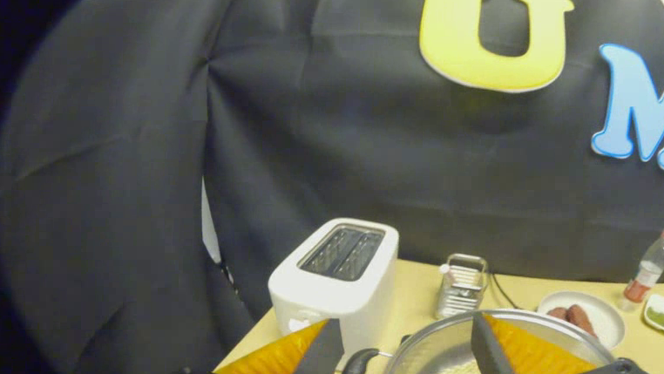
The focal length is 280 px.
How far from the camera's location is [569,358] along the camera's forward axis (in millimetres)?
61

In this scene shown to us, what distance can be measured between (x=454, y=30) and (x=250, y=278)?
899mm

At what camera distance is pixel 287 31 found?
1.881 feet

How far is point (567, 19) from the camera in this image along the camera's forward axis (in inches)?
12.46

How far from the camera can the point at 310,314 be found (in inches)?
11.31

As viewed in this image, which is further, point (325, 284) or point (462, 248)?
point (462, 248)

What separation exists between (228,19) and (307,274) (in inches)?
29.70

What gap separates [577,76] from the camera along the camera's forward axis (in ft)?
1.155

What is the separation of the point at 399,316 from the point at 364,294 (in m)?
0.227

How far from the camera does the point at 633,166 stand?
335mm

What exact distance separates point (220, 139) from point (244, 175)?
0.398ft

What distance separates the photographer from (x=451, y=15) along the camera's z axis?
1.401 ft

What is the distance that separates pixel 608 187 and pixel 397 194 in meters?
0.500

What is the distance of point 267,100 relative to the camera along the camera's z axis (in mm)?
633

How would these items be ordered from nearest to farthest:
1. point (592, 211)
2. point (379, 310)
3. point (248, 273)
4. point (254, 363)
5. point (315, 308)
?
1. point (254, 363)
2. point (315, 308)
3. point (379, 310)
4. point (592, 211)
5. point (248, 273)

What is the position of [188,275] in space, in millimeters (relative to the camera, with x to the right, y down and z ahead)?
(-371, 232, 597)

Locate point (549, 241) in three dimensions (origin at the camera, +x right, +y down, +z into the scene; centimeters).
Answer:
(49.6, 14.4, 48.9)

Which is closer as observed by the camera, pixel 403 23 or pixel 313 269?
pixel 313 269

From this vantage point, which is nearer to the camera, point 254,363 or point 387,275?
point 254,363

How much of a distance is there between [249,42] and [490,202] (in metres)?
0.734

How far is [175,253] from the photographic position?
0.567 meters

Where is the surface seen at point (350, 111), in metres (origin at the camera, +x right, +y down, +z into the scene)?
(0.034, -0.185, 0.580)

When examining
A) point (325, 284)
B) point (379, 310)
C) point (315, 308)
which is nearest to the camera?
point (315, 308)
